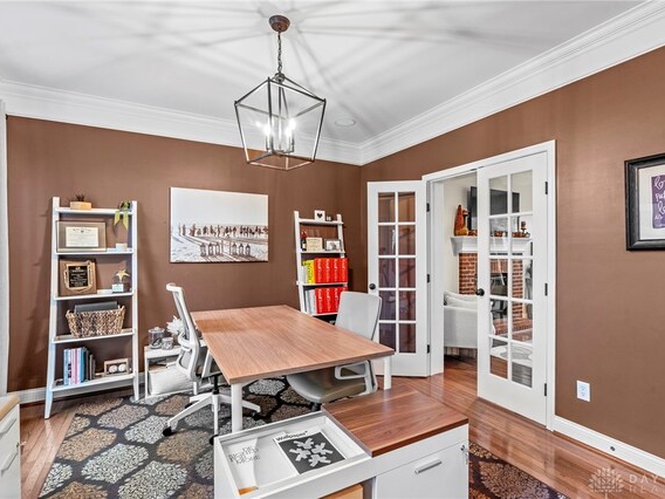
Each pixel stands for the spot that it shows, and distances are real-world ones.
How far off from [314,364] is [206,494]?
955 mm

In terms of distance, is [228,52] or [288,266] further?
[288,266]

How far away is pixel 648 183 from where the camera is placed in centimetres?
200

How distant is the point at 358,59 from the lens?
8.32ft

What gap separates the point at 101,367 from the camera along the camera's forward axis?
327 centimetres

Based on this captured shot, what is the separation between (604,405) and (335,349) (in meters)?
1.79

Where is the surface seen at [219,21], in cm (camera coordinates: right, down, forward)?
(-68, -138, 217)

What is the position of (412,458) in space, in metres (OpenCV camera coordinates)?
(0.31, 0.80, 1.35)

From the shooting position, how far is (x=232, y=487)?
1.12 meters

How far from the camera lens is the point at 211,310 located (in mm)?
3506

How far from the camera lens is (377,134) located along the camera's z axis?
4.16m

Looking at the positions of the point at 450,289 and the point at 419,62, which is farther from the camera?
the point at 450,289

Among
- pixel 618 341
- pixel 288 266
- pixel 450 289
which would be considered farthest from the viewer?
pixel 450 289

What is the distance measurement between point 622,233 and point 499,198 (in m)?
0.94

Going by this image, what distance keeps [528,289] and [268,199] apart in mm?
2768

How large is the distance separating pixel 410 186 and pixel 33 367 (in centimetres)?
382

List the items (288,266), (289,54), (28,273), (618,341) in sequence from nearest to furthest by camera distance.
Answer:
1. (618,341)
2. (289,54)
3. (28,273)
4. (288,266)

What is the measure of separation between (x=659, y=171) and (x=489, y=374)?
6.24 feet

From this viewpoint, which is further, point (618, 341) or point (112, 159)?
point (112, 159)

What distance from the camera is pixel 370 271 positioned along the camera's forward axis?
3.80 meters

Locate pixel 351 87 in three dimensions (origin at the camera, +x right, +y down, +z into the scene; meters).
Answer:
(0.17, -1.37, 2.98)

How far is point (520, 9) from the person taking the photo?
1.99 m

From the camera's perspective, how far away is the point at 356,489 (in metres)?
1.22
